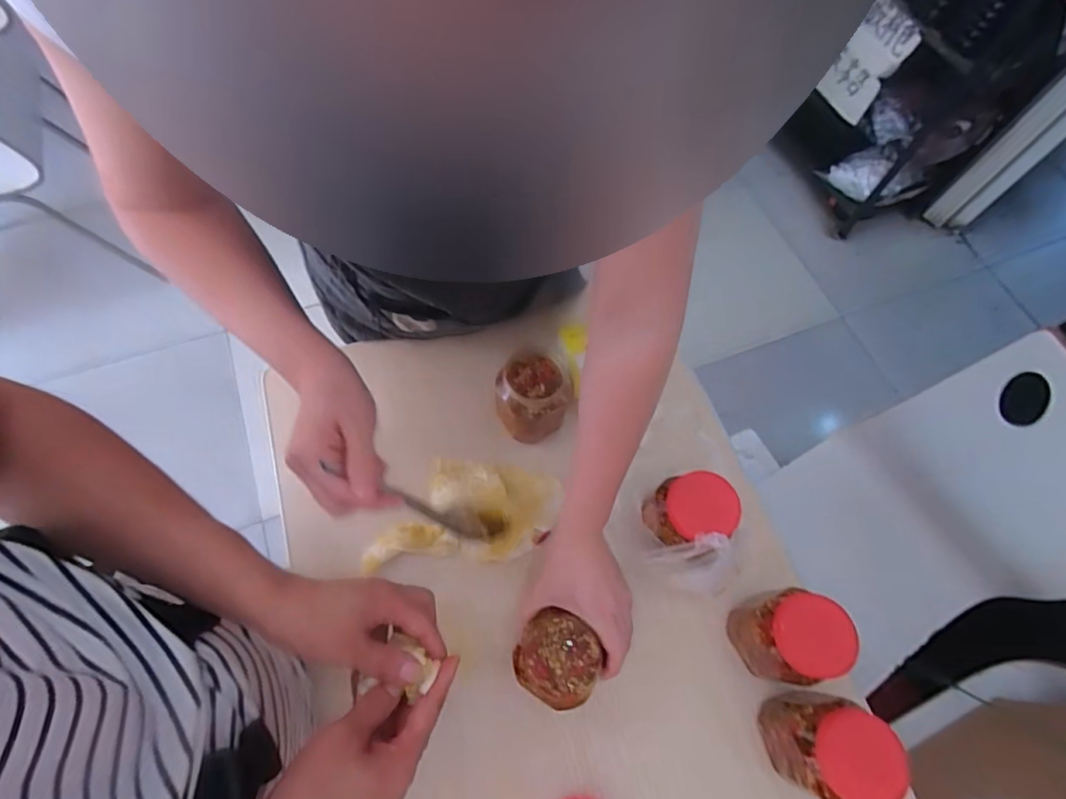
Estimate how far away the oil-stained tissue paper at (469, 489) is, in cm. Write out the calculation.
Edge pixels: (370, 544), (549, 524)
Real span ≈ 21.4 cm
Apparent span = √((549 − 370)² + (544 − 524)²) = 180 px
Focal length ≈ 520 px
Distance = focal length × real span ÷ apparent span = 520 × 21.4 ÷ 180 = 61.8 cm
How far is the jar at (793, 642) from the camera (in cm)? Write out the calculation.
Edge pixels: (728, 636), (858, 636)
Real span ≈ 12.6 cm
Apparent span = 858 − 728 = 130 px
Distance = focal length × real span ÷ apparent span = 520 × 12.6 ÷ 130 = 50.4 cm
